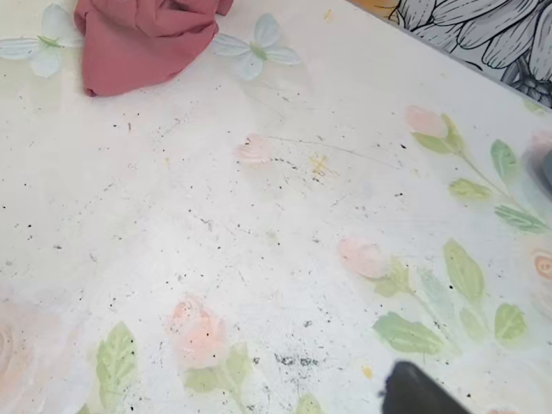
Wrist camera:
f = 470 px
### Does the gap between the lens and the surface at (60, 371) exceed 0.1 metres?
Yes

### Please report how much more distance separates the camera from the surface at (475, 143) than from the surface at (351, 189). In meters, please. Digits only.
0.078

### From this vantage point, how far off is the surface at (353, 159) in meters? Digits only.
0.498

